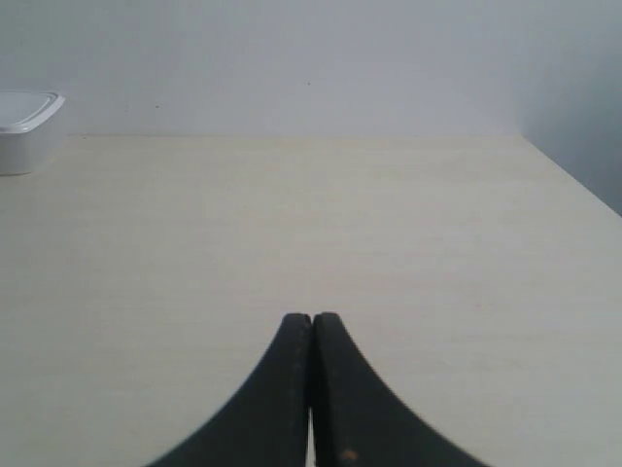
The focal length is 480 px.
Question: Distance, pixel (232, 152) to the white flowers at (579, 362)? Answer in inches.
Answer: The camera can't see the white flowers from here.

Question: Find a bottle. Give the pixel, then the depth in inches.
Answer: The camera can't see the bottle from here.

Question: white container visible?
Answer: yes

